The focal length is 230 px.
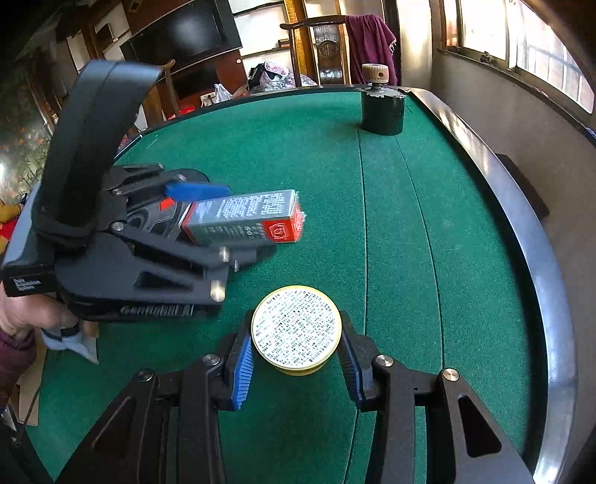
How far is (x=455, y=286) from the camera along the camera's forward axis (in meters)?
0.129

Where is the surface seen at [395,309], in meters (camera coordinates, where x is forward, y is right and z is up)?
(0.130, 0.063, -0.033)

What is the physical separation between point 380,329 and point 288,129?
0.953ft

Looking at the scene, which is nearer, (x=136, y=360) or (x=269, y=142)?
(x=136, y=360)

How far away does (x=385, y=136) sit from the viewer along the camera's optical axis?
25.2 cm

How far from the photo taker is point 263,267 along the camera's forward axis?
0.546 feet

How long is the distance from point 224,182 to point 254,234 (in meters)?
0.112

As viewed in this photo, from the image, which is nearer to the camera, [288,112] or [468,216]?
[468,216]

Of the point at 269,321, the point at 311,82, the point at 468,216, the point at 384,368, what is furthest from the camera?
the point at 311,82

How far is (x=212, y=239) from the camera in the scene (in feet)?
0.580

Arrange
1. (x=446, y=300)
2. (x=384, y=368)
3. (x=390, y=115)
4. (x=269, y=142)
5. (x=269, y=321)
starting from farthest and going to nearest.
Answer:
1. (x=269, y=142)
2. (x=390, y=115)
3. (x=446, y=300)
4. (x=269, y=321)
5. (x=384, y=368)

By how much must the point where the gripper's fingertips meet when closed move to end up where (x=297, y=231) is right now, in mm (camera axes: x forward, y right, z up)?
(38, 1, 55)

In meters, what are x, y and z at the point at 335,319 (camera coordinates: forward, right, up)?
(0.099, 0.019, -0.028)

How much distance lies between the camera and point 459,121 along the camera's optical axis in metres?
0.267

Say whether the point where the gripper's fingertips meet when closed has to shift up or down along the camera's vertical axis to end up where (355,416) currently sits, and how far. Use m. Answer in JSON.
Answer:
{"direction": "down", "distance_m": 0.051}

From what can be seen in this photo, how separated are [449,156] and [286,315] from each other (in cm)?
26.7

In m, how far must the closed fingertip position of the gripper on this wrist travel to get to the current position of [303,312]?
0.029

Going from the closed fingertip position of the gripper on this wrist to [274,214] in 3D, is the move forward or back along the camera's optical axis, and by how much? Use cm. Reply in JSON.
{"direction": "forward", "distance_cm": 2.4}

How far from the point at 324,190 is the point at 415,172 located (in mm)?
101

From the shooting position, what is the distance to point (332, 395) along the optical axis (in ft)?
0.357

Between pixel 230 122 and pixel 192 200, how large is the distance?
0.285 meters

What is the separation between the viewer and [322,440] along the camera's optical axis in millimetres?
93

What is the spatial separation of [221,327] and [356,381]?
0.337ft

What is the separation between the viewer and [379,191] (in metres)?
0.192

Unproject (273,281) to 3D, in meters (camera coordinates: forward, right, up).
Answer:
(0.158, -0.015, -0.017)

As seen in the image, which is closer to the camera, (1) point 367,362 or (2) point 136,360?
(1) point 367,362

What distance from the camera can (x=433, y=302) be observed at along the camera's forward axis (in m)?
0.127
